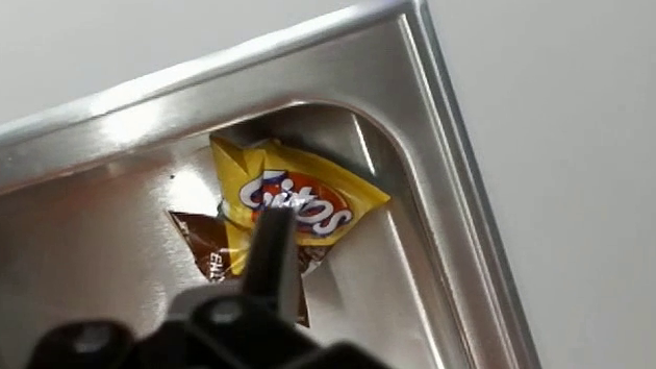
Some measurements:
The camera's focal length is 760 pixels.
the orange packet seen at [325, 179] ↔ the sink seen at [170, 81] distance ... 10.5cm
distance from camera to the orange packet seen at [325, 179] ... 43.4cm
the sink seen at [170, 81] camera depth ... 38.1cm
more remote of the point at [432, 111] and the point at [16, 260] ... the point at [16, 260]
